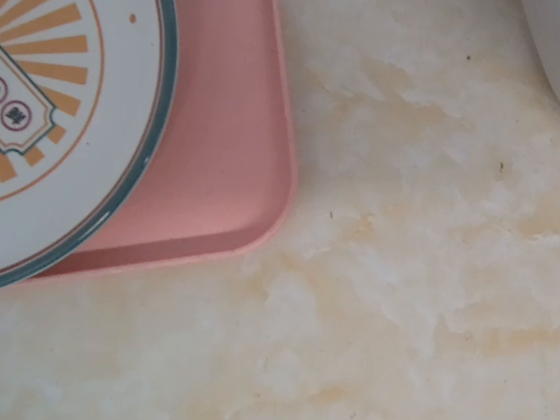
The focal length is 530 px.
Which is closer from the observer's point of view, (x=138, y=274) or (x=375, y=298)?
(x=375, y=298)

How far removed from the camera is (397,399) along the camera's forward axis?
240mm

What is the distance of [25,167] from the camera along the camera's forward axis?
0.274m

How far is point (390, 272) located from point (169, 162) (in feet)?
0.375

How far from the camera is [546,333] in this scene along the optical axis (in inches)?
9.08

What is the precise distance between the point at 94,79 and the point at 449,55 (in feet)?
0.539

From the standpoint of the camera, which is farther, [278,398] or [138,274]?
[138,274]

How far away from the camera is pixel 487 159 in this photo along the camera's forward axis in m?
0.248

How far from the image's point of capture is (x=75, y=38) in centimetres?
27.5

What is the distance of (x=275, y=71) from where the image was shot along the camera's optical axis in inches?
10.71

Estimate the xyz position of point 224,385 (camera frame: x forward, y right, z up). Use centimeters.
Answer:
(25.6, -2.1, -7.4)

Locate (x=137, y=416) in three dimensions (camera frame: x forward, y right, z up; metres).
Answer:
(0.261, -0.058, -0.086)

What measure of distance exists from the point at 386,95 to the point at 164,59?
100 mm

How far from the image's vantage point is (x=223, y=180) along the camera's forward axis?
0.881 feet

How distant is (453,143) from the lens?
25.2cm

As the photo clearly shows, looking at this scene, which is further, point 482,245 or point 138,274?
point 138,274

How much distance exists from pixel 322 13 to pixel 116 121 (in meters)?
0.106

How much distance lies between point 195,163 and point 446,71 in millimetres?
129

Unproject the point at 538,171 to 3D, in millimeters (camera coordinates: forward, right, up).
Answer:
(242, 128, 18)

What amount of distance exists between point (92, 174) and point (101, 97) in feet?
0.108

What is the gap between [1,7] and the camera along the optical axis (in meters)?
0.282
